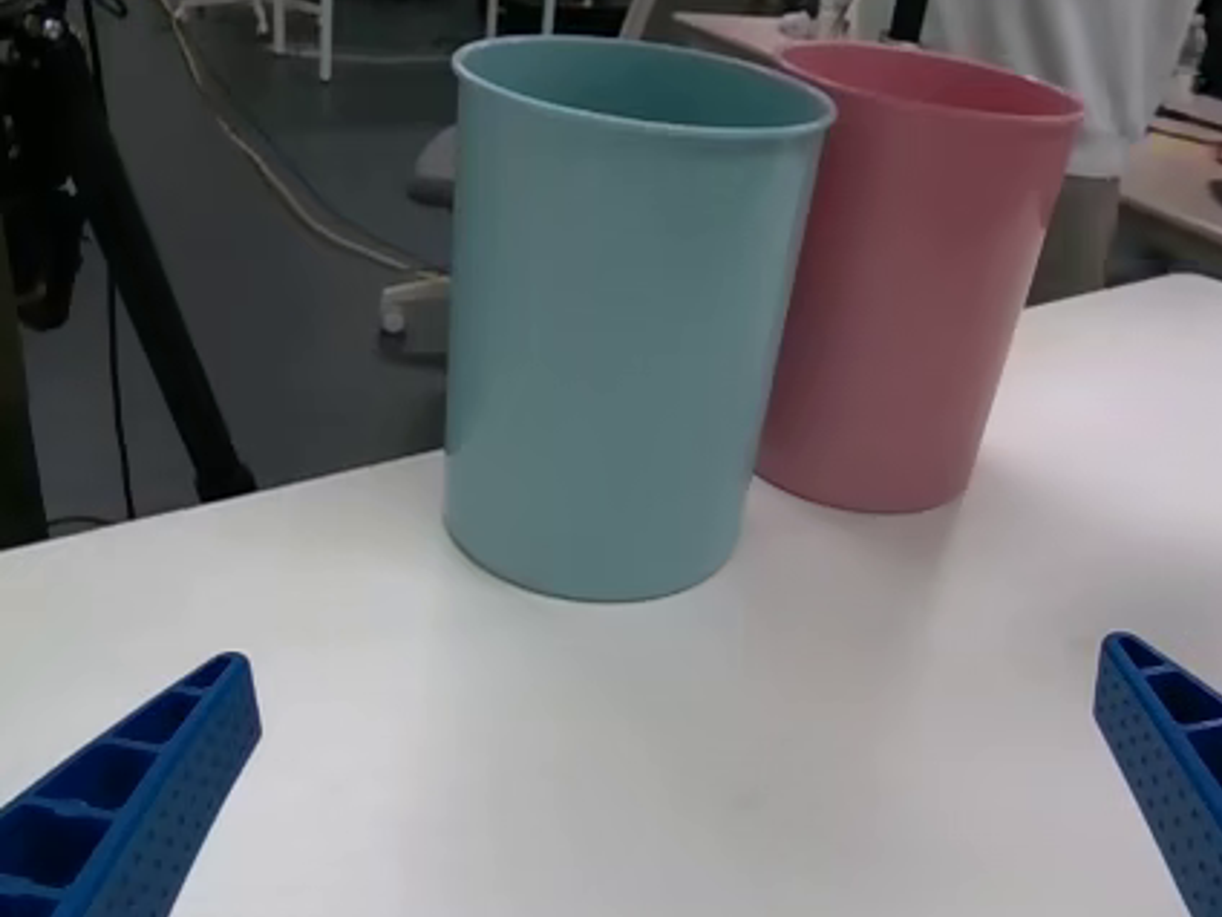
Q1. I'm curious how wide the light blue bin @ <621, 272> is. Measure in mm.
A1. 127mm

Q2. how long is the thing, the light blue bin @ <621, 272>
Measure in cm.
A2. 24.2cm

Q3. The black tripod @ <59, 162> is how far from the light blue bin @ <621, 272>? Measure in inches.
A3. 20.3in

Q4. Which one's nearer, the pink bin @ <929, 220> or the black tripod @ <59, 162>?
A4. The pink bin

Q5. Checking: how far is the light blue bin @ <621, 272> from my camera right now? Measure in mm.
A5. 391mm

